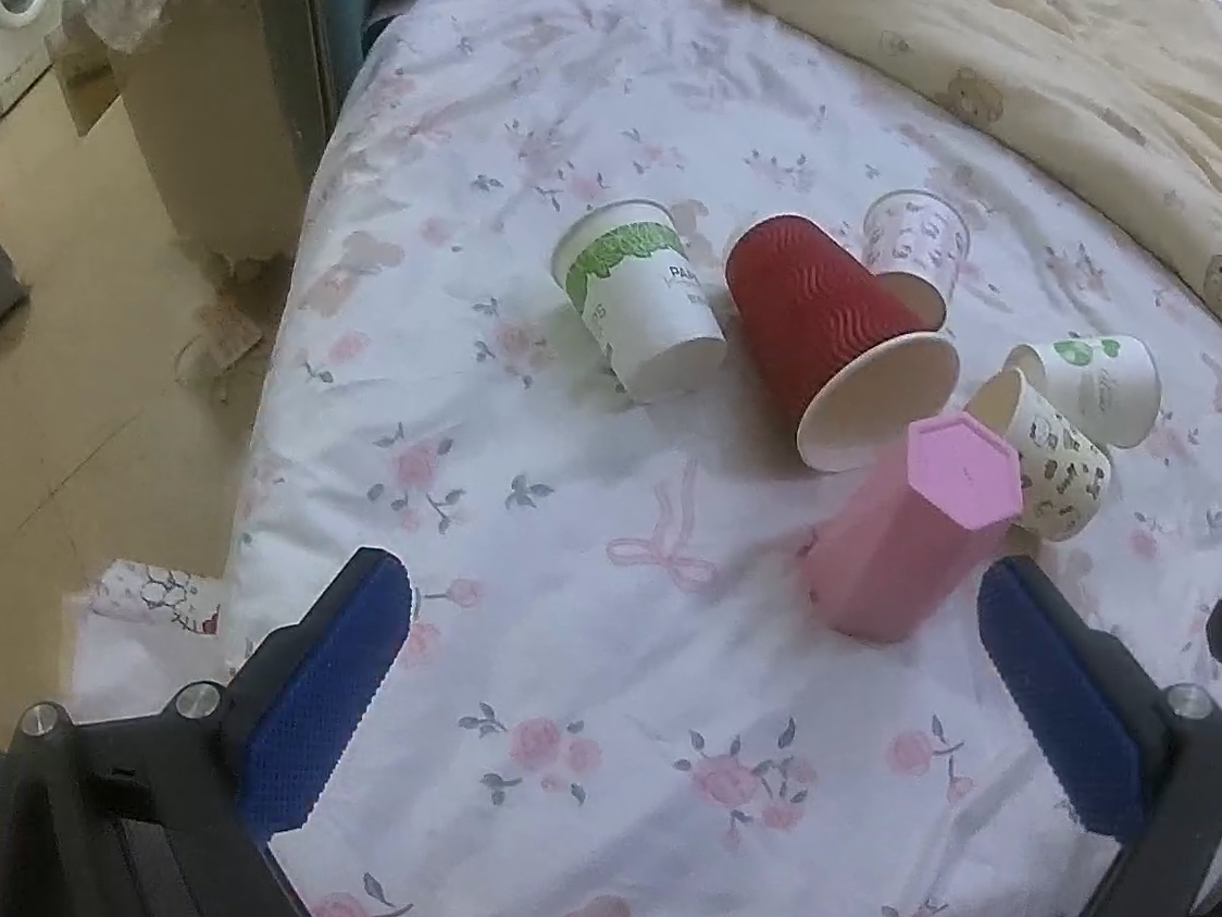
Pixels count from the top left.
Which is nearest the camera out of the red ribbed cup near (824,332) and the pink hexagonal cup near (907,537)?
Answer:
the pink hexagonal cup
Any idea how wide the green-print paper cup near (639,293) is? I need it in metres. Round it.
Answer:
Roughly 0.06 m.
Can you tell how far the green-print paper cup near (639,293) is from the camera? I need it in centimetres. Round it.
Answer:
Its depth is about 30 cm.
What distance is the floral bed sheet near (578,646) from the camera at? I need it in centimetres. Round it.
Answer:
Somewhere near 24 cm.
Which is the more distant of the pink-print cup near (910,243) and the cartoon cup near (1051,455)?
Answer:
The pink-print cup, by depth.
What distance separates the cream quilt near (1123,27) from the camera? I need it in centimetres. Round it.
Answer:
Roughly 72 cm.
